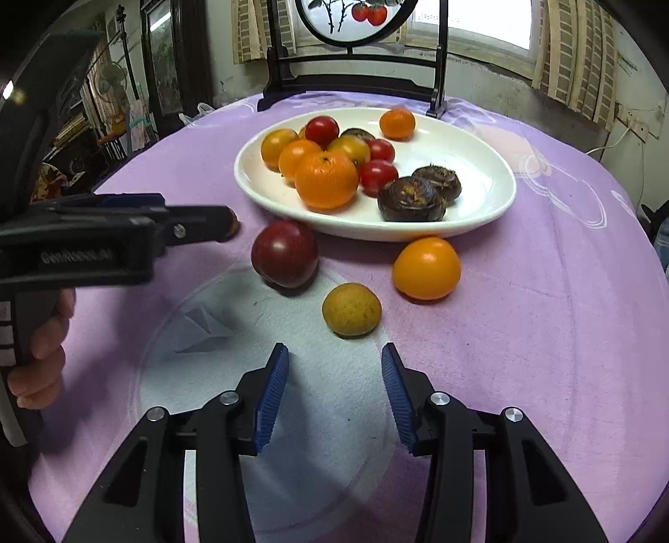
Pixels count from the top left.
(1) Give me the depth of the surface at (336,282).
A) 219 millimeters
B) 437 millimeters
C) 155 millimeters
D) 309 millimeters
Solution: C
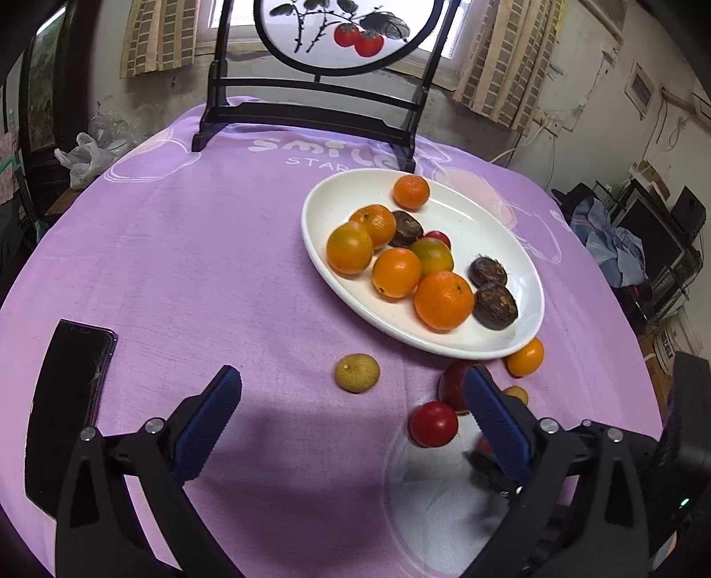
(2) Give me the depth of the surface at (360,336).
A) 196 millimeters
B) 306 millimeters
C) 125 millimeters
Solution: A
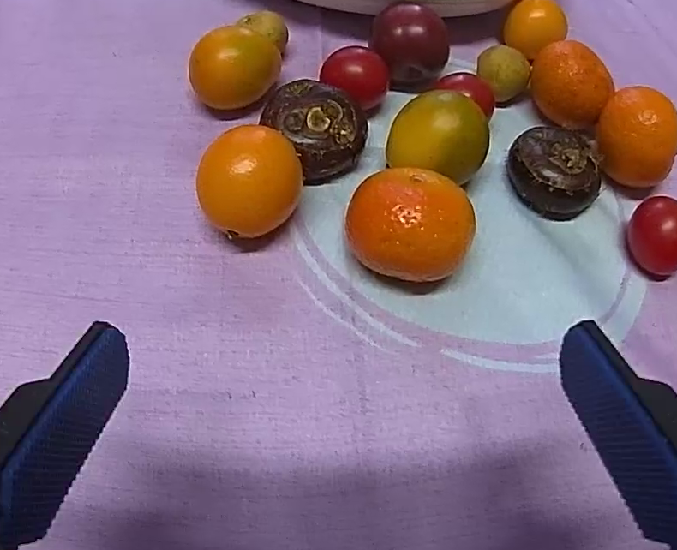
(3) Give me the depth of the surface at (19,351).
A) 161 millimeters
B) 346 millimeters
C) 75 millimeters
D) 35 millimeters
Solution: A
